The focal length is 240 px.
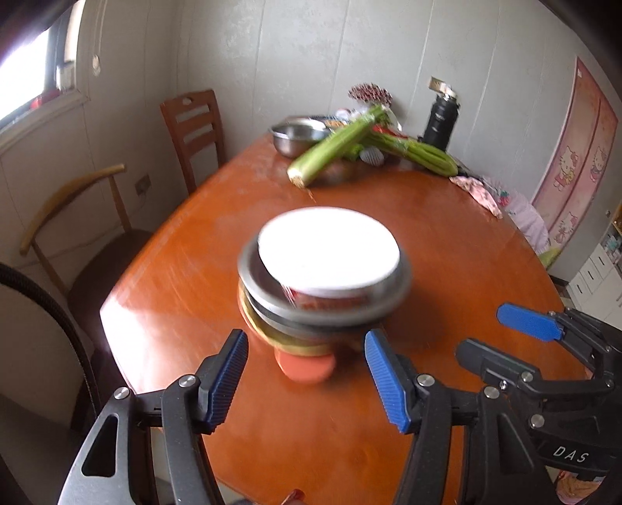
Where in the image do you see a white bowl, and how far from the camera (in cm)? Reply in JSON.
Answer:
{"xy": [329, 249], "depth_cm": 17.9}

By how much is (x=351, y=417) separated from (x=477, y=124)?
1479mm

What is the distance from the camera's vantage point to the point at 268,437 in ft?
0.519

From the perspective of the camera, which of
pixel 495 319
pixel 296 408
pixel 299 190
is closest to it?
pixel 296 408

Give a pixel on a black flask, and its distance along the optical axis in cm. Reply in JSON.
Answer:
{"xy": [441, 121], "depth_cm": 59.1}

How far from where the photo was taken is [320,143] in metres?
0.450

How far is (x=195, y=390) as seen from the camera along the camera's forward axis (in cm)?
7.1

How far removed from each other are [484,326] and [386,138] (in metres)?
0.520

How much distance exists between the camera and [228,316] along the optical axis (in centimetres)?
23.3

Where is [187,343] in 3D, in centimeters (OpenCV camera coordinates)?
(-11.8, 7.0, 20.5)

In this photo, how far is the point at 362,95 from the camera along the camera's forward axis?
0.813 metres

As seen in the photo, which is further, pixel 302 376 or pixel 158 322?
pixel 158 322

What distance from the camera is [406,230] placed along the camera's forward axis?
1.252 feet

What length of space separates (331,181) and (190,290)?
353mm

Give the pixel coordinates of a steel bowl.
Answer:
(297, 136)

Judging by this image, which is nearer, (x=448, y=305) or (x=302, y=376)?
(x=302, y=376)

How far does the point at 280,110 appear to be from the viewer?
39.80 inches

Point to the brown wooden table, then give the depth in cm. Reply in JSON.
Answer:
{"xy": [447, 253], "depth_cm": 35.8}

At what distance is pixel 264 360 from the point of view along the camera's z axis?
0.677 feet

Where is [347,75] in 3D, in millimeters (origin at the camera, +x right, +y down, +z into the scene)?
(188, -942, 843)

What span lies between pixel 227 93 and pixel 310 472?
1.420 m

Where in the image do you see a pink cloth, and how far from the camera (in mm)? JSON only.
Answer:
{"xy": [478, 190], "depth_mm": 560}

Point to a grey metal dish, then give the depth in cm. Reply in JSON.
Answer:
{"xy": [257, 284], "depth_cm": 17.3}
